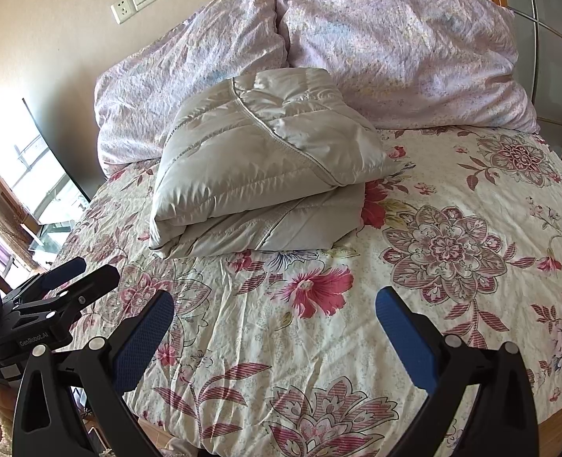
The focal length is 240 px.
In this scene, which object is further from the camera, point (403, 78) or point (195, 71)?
point (195, 71)

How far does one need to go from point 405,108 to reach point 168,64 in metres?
0.516

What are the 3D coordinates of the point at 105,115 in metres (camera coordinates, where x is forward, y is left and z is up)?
(0.550, 0.544, 0.348)

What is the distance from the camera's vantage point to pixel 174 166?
260mm

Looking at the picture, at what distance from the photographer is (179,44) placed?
397 millimetres

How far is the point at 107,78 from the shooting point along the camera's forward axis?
49.9 cm

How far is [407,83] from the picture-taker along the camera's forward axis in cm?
33.6

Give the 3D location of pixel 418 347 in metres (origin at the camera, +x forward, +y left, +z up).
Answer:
(0.069, -0.050, -0.043)

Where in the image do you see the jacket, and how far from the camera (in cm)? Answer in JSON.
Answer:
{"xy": [260, 170], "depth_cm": 22.6}

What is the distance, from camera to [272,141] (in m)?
0.243

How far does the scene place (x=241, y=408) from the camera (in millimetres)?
172

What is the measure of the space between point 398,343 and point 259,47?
0.505 m

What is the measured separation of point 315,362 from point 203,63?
1.820 ft

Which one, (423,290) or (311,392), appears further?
(423,290)

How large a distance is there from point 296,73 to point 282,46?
140mm

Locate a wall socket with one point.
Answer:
[124,11]

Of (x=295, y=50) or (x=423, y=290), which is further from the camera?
(x=295, y=50)

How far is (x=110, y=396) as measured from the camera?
0.137 ft

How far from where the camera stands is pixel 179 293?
0.889 ft

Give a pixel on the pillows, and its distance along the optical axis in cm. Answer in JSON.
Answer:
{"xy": [394, 51], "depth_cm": 30.3}
